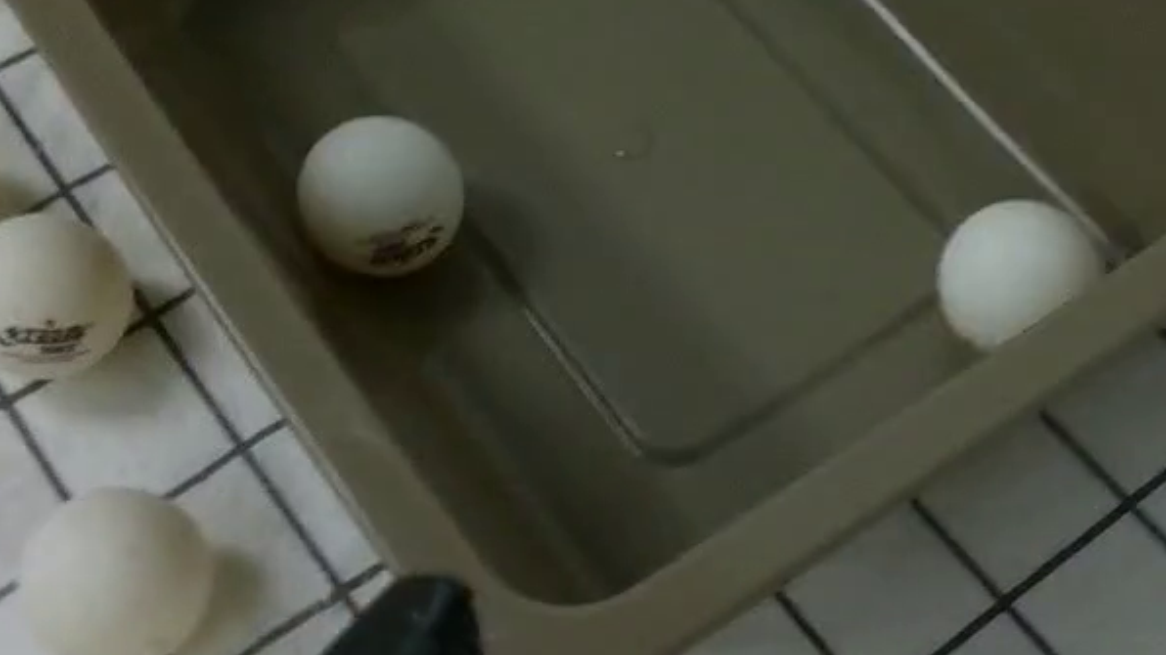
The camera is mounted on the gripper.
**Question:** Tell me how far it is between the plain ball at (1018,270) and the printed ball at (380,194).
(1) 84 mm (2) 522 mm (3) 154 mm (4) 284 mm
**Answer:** 3

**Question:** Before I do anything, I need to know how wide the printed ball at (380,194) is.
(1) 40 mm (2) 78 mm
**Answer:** 1

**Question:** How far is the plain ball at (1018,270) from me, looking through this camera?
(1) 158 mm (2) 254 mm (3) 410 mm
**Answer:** 3

